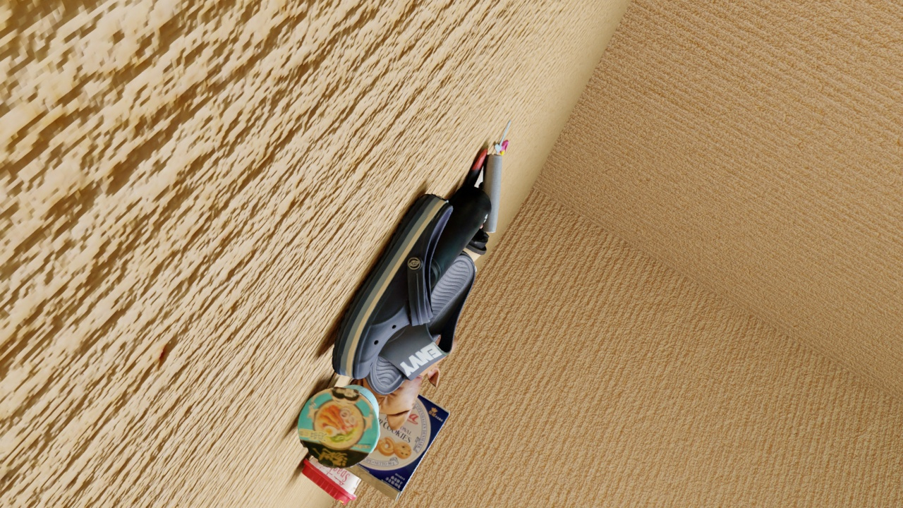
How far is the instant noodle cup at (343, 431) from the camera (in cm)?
92.7
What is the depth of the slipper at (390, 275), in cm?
80.9
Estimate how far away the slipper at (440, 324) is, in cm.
102.8
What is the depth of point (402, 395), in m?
1.077
